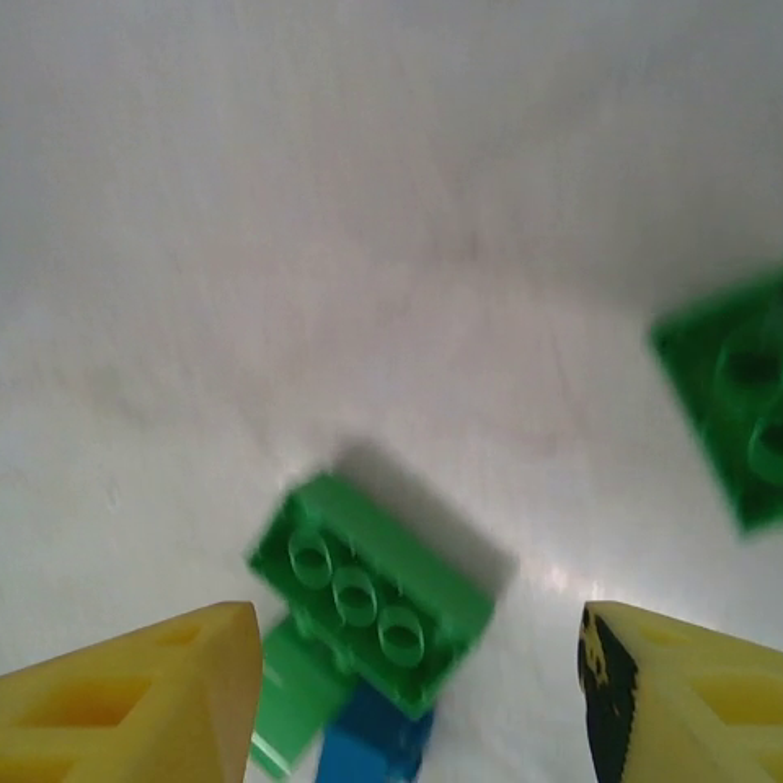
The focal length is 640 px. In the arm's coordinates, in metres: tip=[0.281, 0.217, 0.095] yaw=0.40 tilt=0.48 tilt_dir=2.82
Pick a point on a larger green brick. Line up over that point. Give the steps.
Larger green brick: at (376, 592)
Where the gripper would land: (531, 480)
Offset right in the picture ≈ -0.036 m
Offset up in the picture ≈ -0.029 m
Picture right, in the arm's axes = (cos(yaw), sin(yaw)) = (cos(0.40), sin(0.40)) = (0.921, 0.389)
Picture up, in the arm's axes = (-sin(yaw), cos(yaw)) = (-0.389, 0.921)
Move = offset right × picture right + offset up × picture up = -0.036 × (0.921, 0.389) + (-0.029) × (-0.389, 0.921) = (-0.022, -0.041) m
Target = tip + move = (0.281, 0.217) + (-0.022, -0.041) = (0.259, 0.176) m
Length of the move = √((-0.022)² + (-0.041)²) = 0.047 m
Already lined up (within 0.02 m)? 0.047 ≥ 0.02, so no
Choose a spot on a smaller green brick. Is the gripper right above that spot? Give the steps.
Smaller green brick: at (775, 397)
Where the gripper would land: (531, 480)
Offset right in the picture ≈ 0.052 m
Offset up in the picture ≈ 0.028 m
Picture right, in the arm's axes = (cos(yaw), sin(yaw)) = (cos(0.40), sin(0.40)) = (0.921, 0.389)
Picture up, in the arm's axes = (-sin(yaw), cos(yaw)) = (-0.389, 0.921)
Move = offset right × picture right + offset up × picture up = 0.052 × (0.921, 0.389) + 0.028 × (-0.389, 0.921) = (0.037, 0.046) m
Target = tip + move = (0.281, 0.217) + (0.037, 0.046) = (0.318, 0.263) m
Length of the move = √(0.037² + 0.046²) = 0.059 m
Lined up (within 0.02 m)? 0.059 ≥ 0.02, so no
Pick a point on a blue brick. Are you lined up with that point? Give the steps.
Blue brick: at (376, 749)
Where the gripper would land: (531, 480)
Offset right in the picture ≈ -0.037 m
Offset up in the picture ≈ -0.074 m
Picture right, in the arm's axes = (cos(yaw), sin(yaw)) = (cos(0.40), sin(0.40)) = (0.921, 0.389)
Picture up, in the arm's axes = (-sin(yaw), cos(yaw)) = (-0.389, 0.921)
Move = offset right × picture right + offset up × picture up = -0.037 × (0.921, 0.389) + (-0.074) × (-0.389, 0.921) = (-0.005, -0.083) m
Target = tip + move = (0.281, 0.217) + (-0.005, -0.083) = (0.276, 0.134) m
Length of the move = √((-0.005)² + (-0.083)²) = 0.083 m
Lined up (within 0.02 m)? 0.083 ≥ 0.02, so no
